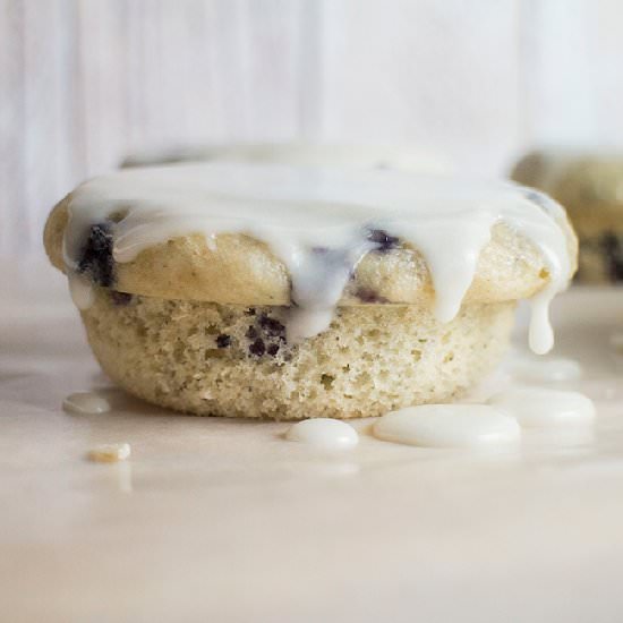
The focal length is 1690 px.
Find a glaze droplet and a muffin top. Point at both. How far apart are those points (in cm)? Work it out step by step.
Glaze droplet: at (449, 426), depth: about 24.0 cm
Muffin top: at (312, 239), depth: about 23.9 cm
Difference in the image plane: about 3.3 cm
Depth difference = 24.0 - 23.9 = 0.1 cm
Distance = sqrt(difference in the image plane^2 + depth difference^2) = sqrt(3.3^2 + 0.1^2) = 3.3 cm
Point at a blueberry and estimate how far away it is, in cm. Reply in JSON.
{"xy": [99, 255], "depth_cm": 25.0}
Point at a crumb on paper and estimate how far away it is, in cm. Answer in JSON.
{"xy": [110, 452], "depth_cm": 22.9}
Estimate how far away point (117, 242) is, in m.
0.246
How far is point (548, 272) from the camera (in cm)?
25.4
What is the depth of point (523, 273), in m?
0.251
